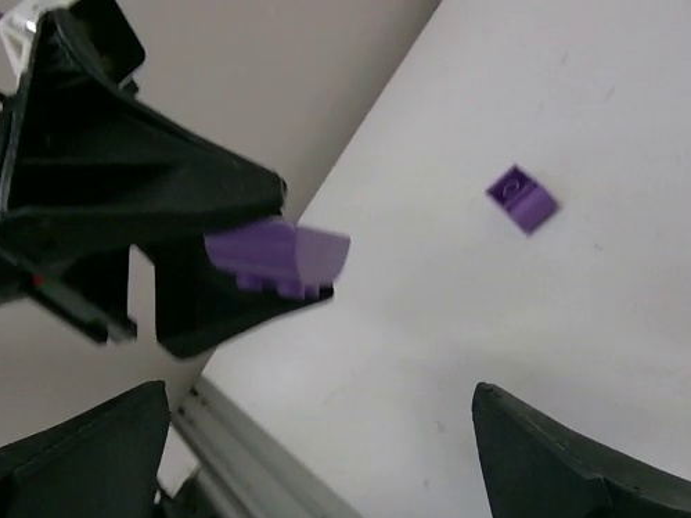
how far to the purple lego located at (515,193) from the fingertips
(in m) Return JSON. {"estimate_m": 0.327}
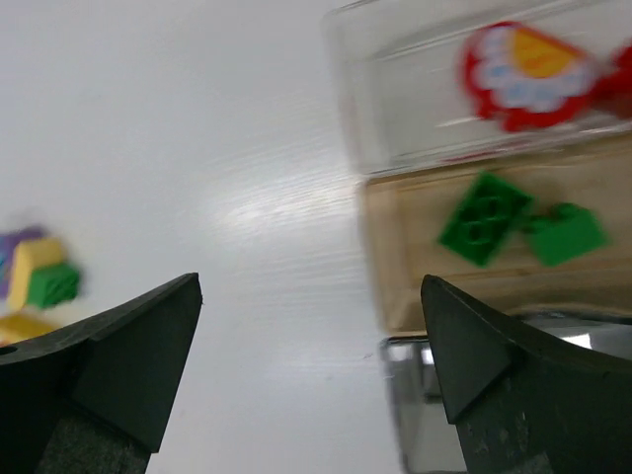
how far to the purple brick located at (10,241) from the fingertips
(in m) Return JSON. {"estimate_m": 0.335}
